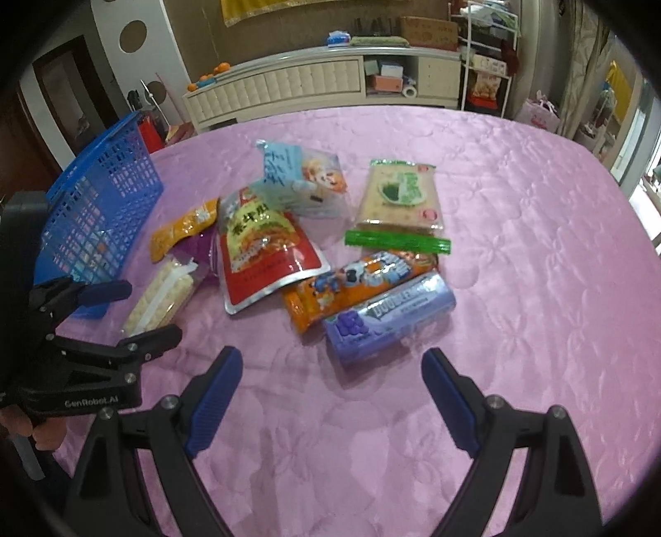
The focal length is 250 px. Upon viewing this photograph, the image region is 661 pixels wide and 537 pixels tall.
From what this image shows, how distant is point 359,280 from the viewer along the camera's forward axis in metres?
0.156

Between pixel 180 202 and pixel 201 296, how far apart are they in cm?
15.9

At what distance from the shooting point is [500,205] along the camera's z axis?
7.75 inches

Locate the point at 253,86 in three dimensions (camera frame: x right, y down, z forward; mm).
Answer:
(-465, -1141, 1118)

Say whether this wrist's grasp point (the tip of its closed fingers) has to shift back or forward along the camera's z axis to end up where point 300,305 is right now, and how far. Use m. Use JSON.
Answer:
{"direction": "forward", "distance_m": 0.030}

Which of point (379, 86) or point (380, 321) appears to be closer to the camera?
point (380, 321)

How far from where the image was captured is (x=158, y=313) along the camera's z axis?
0.160 meters

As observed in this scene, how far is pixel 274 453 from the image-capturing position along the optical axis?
12.0 centimetres

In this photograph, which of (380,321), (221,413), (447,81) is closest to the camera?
(221,413)

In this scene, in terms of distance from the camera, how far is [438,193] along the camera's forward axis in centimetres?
21.3

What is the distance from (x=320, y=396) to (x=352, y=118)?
1.162ft

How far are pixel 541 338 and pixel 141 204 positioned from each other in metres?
0.436

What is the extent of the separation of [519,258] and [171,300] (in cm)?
27.6

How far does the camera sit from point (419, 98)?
1.161m

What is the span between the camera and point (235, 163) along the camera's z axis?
28.6cm

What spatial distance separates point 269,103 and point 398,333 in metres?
1.605

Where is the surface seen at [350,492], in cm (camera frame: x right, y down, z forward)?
(1.0, 11.8, 10.3)

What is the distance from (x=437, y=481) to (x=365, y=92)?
1.617m

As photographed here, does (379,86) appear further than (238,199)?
Yes

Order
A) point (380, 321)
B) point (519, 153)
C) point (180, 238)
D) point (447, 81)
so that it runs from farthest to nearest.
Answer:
point (447, 81)
point (519, 153)
point (180, 238)
point (380, 321)

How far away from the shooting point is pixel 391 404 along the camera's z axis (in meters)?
0.129

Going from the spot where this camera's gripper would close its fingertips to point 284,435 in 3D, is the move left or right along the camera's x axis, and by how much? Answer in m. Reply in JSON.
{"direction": "left", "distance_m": 0.029}

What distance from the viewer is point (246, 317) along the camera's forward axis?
6.69 inches

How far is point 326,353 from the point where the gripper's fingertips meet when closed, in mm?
23

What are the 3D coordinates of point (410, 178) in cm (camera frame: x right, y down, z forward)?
(6.7, -8.7, 19.6)

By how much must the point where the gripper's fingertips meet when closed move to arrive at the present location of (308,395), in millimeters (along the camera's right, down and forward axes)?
(-15, 32, 9)

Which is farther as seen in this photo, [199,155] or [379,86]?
[379,86]
